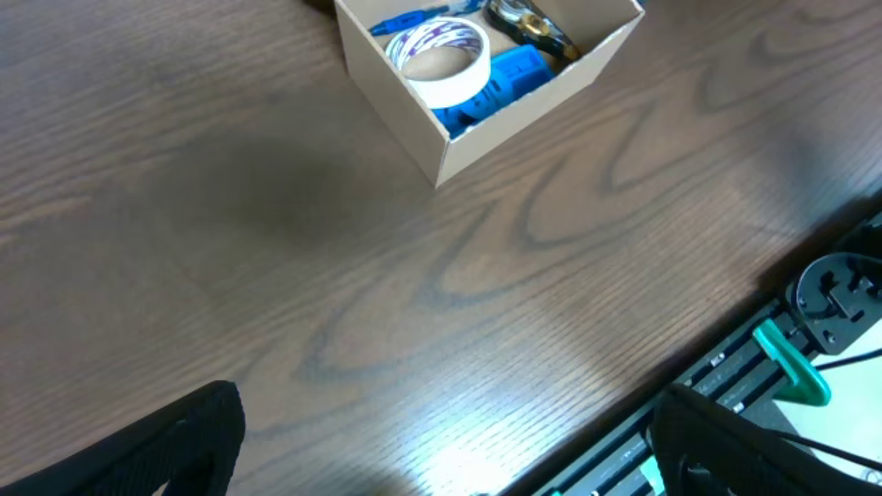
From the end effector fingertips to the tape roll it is 38.3 centimetres.
